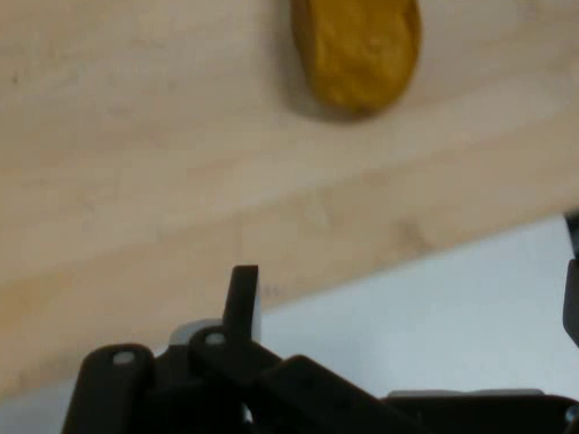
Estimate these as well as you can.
the potato depth value - 12 inches.
range to the spot at pixel (307, 426) - 4 inches.
the board at (102, 159) camera depth - 12 inches.
depth at the spot at pixel (1, 321) - 11 inches.
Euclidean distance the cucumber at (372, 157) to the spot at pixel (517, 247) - Can't see any cucumber.
